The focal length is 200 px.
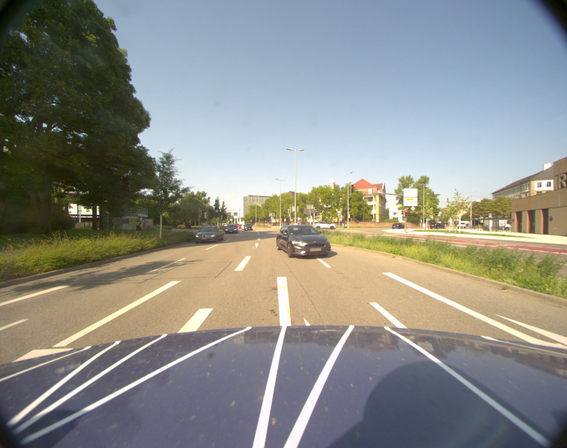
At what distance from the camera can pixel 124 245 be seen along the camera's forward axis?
33.1 feet

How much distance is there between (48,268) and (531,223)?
42454mm

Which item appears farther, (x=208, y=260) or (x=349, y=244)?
(x=349, y=244)

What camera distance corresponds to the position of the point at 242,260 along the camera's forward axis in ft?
29.8

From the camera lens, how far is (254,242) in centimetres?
1702

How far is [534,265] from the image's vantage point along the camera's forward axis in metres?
4.86

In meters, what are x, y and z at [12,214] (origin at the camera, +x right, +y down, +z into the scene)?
(-25.23, -1.10, 18.45)

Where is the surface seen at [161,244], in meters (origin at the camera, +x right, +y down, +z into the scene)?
(-8.07, 1.18, 13.03)

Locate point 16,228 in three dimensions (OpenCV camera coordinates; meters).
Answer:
(-26.00, 0.25, 19.33)

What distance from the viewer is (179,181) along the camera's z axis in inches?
589

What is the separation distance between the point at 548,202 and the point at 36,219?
2076 inches

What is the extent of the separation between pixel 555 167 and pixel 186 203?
190 feet

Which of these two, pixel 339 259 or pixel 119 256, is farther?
pixel 119 256

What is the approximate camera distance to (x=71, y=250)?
7.82 m

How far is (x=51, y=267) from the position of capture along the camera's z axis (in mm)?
6733

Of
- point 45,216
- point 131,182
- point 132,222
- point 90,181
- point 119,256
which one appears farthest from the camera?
point 132,222

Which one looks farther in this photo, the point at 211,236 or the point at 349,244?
the point at 211,236

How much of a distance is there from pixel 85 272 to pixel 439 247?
13305 millimetres

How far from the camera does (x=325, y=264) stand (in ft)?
25.6

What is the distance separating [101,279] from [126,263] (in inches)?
115

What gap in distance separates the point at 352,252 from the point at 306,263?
3.51 metres

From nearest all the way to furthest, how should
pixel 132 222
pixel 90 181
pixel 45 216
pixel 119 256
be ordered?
pixel 119 256
pixel 90 181
pixel 45 216
pixel 132 222

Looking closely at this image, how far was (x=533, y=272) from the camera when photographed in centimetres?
493
